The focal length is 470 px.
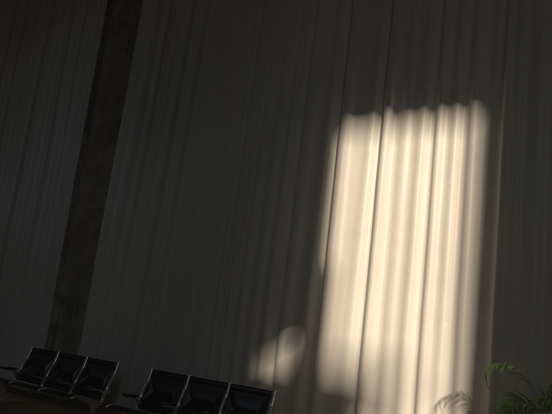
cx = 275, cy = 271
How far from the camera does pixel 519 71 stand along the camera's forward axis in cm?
542

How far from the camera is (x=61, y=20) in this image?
9.65 metres

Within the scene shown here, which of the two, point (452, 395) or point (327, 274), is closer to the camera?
point (452, 395)

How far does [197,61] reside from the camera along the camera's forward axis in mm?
7684

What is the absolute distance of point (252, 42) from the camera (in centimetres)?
729

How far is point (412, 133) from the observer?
5881 mm

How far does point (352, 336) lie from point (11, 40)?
10.1m

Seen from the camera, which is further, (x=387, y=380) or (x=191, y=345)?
(x=191, y=345)

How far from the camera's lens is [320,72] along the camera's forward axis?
260 inches

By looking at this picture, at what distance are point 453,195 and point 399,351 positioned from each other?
1.91 meters

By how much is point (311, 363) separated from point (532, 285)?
266cm

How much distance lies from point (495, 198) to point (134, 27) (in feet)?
23.8

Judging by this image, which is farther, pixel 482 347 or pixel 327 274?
pixel 327 274

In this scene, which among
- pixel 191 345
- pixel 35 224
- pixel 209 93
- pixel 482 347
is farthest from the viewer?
pixel 35 224

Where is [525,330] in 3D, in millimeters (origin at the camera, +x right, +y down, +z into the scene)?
(2595, 620, 4921)

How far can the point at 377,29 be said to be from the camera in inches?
250

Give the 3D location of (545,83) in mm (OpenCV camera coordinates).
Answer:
(3004, -2085, 5275)

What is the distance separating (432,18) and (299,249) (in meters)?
3.35

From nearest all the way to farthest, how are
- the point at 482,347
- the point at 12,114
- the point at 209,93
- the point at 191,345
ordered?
the point at 482,347, the point at 191,345, the point at 209,93, the point at 12,114

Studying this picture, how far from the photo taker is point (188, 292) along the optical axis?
697 centimetres

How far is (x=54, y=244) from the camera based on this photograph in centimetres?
853

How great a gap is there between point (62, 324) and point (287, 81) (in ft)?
18.2

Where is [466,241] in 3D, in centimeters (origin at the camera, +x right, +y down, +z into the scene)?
(213, -33, 531)
